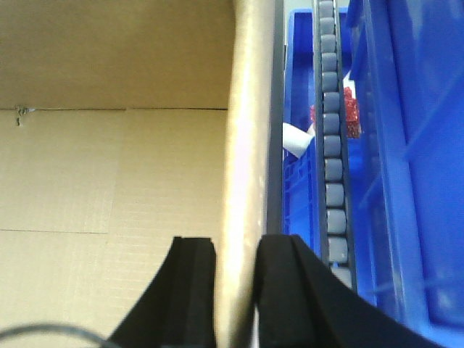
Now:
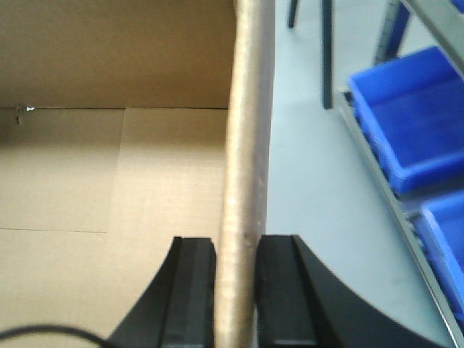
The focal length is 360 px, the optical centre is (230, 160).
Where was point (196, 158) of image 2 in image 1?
[197, 156]
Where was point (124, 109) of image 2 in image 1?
[124, 110]
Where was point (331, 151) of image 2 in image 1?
hidden
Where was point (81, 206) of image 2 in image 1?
[84, 204]
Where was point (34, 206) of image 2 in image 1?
[37, 204]
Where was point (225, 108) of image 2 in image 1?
[225, 108]
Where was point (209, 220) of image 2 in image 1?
[211, 218]
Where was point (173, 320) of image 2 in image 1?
on the gripper
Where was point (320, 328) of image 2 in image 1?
on the gripper
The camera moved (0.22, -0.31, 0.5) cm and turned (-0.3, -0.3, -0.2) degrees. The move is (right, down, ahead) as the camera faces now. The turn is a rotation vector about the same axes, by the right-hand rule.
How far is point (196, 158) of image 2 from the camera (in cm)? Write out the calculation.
Match in image 1: (197, 156)
Lens distortion: small
With the camera's turn undone = (197, 156) rotated by (0.3, 0.3, 0.2) degrees = (199, 154)
Disparity in y = 154 - 158 = -4 px, too small to triangulate
Estimated depth ~ 33.3 cm
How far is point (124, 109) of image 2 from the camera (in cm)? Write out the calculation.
Match in image 1: (124, 110)
Lens distortion: small
With the camera's turn undone = (124, 110) rotated by (0.3, 0.3, 0.2) degrees = (126, 108)
Disparity in x = 126 - 124 = 2 px, too small to triangulate
Estimated depth ~ 36.1 cm
